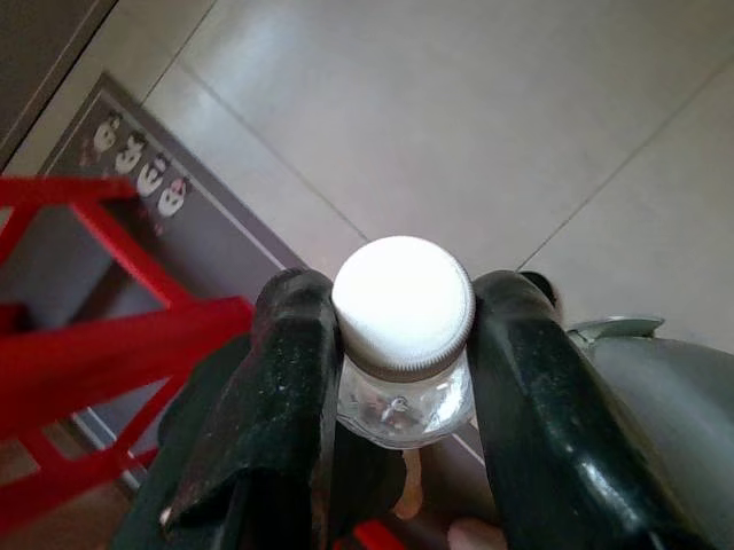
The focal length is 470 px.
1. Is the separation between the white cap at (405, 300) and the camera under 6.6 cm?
No.
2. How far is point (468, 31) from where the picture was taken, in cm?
Approximately 61.4 cm.
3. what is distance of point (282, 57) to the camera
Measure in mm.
677 mm from the camera.
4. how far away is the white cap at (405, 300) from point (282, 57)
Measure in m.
Looks like 0.689 m.
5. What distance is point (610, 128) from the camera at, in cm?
Depth: 58.6 cm.
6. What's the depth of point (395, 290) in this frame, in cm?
Close to 8.8 cm.
